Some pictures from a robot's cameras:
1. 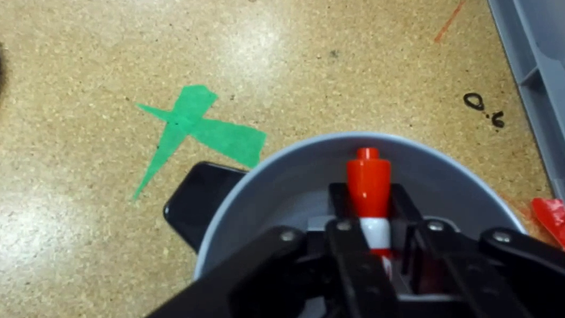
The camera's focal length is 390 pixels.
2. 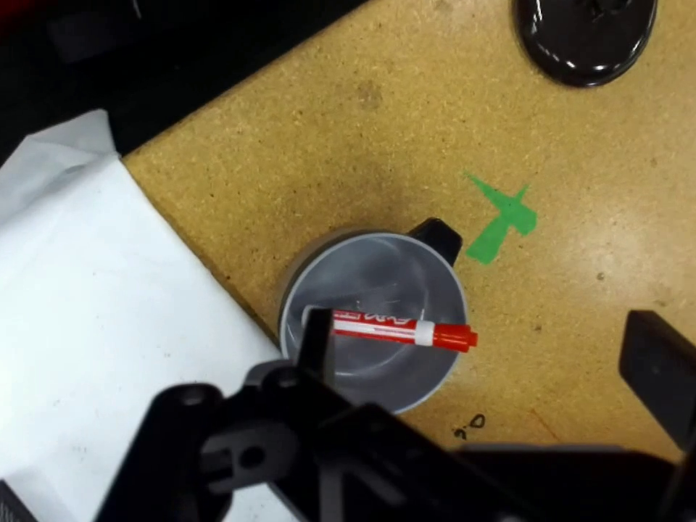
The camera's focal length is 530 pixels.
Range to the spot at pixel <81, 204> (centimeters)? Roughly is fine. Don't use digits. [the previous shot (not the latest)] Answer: Nineteen centimetres
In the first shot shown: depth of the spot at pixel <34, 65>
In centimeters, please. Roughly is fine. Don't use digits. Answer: Twenty-three centimetres
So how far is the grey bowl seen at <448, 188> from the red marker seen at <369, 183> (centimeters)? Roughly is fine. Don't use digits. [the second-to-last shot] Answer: Four centimetres
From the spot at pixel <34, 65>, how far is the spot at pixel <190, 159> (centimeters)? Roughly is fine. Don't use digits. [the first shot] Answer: Eleven centimetres
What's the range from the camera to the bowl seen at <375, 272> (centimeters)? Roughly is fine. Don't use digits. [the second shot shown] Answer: Thirty-nine centimetres
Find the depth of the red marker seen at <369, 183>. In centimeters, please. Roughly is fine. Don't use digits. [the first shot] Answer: Sixteen centimetres
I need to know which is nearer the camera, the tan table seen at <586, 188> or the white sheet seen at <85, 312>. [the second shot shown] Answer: The white sheet
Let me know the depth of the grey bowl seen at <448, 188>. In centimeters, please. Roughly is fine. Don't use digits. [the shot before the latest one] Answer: Seventeen centimetres
